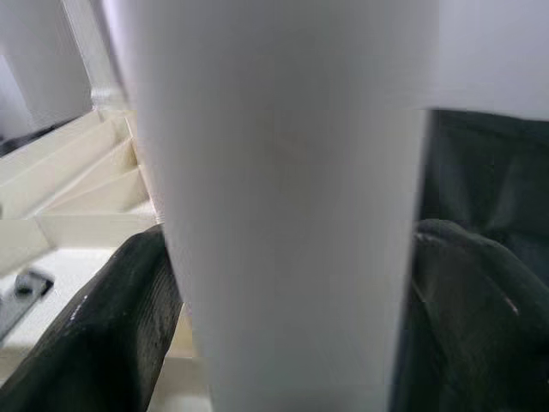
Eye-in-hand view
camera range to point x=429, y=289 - 7.7 cm.
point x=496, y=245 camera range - 7.1 cm.
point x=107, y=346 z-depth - 5.7 cm.
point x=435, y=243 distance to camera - 7.6 cm.
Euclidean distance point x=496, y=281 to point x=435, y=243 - 1.5 cm.
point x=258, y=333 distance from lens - 6.1 cm.
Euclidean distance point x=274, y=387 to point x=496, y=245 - 5.3 cm.
